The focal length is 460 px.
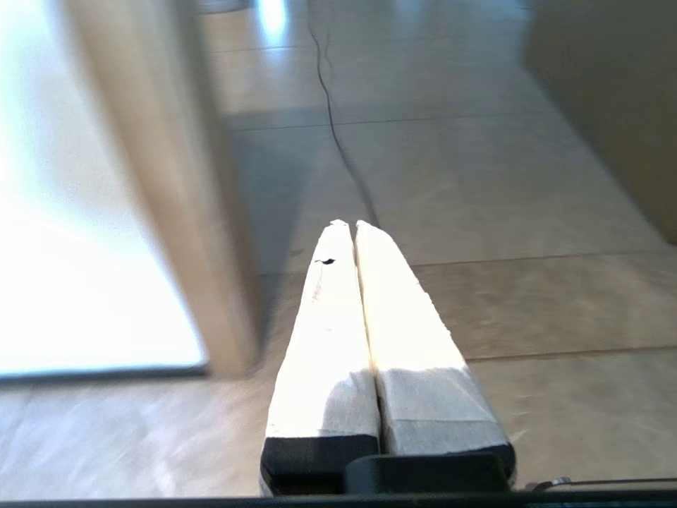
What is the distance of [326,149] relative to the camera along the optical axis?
1417mm

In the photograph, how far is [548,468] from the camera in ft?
2.515

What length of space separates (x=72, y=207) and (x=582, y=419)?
34.17 inches

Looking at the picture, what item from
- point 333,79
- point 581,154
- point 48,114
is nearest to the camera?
point 48,114

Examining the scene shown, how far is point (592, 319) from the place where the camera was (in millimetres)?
967

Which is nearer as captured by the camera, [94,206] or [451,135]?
[94,206]

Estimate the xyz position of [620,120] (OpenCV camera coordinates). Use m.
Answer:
(0.682, -0.324, 1.156)

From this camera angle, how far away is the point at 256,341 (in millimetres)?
907

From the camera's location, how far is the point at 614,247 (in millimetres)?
1115

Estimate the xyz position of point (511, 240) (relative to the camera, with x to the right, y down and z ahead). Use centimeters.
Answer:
(41.5, -3.2, 113.0)

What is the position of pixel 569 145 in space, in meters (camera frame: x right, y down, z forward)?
(0.685, -0.321, 1.409)

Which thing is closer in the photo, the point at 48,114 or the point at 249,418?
the point at 48,114

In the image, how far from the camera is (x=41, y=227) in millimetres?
540

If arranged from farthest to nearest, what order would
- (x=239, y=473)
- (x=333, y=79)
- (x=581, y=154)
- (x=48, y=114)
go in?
(x=333, y=79), (x=581, y=154), (x=239, y=473), (x=48, y=114)

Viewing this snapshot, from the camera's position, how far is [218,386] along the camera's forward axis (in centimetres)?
86.5

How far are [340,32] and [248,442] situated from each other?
1843 millimetres

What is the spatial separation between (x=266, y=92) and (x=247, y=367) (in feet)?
3.737

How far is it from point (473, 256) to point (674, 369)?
0.432 meters

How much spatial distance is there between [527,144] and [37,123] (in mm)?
1328

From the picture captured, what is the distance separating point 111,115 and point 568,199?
3.831 feet

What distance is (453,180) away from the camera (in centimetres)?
131.4

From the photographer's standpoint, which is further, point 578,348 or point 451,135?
point 451,135

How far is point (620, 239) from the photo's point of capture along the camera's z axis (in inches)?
44.30
